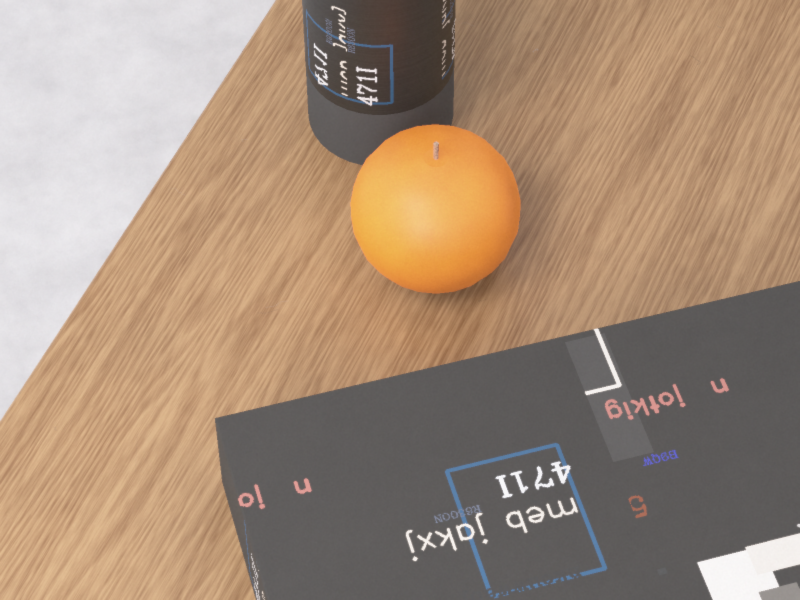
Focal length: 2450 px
Which is closer to where the photo was taken from, pixel (246, 18) or pixel (713, 136)?

pixel (713, 136)

Estimate the camera's range to pixel (14, 470). (Unit: centimetres) Leave out the unit.

114.8

Say whether pixel (652, 570) sits closer to the lens than pixel (68, 271) does.

Yes.

What depth would a depth sensor at the camera report for pixel (652, 458)? (Unit: centimetres) Leave out the unit.

108.6

Guess how far pixel (642, 322) is from the lens. (Unit: centimetres) Leave out the unit.

113.2

